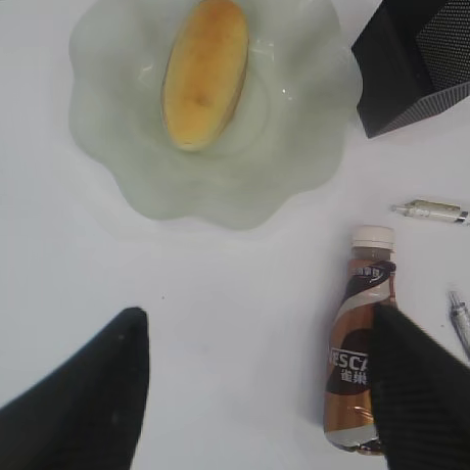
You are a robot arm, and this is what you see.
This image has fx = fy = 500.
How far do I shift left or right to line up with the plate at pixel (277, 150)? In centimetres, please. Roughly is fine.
Right 2 cm.
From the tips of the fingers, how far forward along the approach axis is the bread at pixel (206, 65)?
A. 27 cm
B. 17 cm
A. 27 cm
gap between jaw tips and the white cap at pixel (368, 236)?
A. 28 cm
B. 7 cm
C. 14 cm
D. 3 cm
A. 28 cm
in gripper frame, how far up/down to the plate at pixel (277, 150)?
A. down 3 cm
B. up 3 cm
A. down 3 cm
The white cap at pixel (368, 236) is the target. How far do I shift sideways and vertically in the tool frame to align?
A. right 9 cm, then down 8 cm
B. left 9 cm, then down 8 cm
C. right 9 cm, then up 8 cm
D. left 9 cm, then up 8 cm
A. right 9 cm, then down 8 cm
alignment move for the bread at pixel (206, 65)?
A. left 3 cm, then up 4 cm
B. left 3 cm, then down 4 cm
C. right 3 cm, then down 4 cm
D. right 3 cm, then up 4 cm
A. left 3 cm, then up 4 cm
